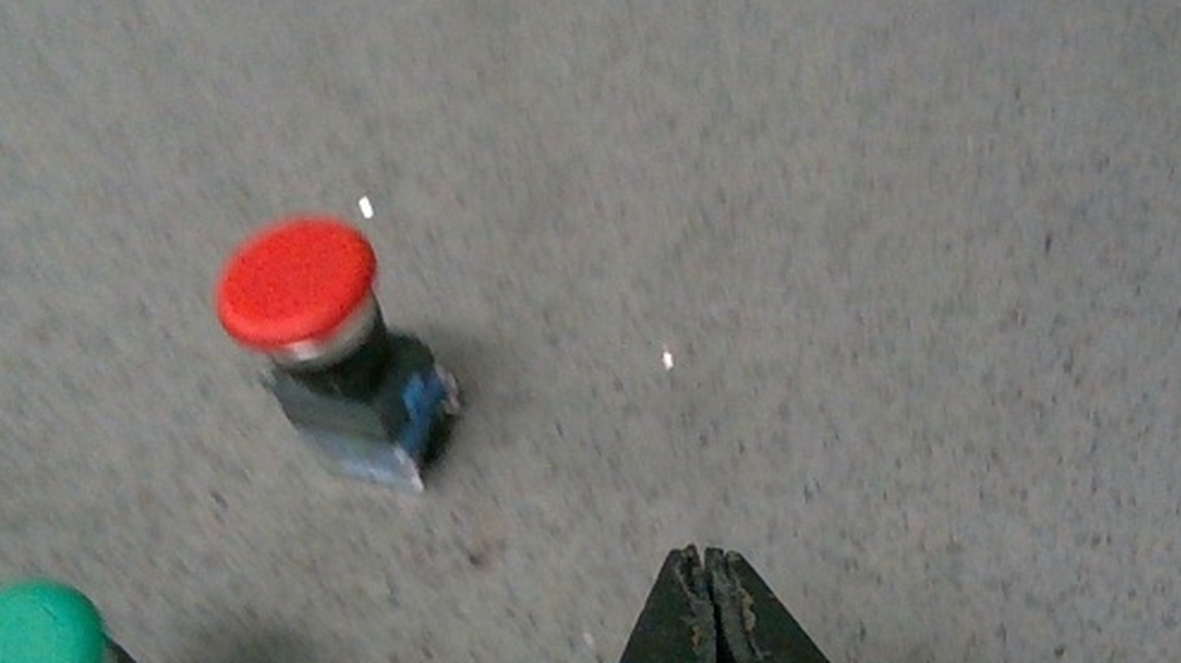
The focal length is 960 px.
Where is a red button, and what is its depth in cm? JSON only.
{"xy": [300, 276], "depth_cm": 22.4}
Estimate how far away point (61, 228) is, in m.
0.365
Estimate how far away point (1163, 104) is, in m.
0.329
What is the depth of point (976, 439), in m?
0.265
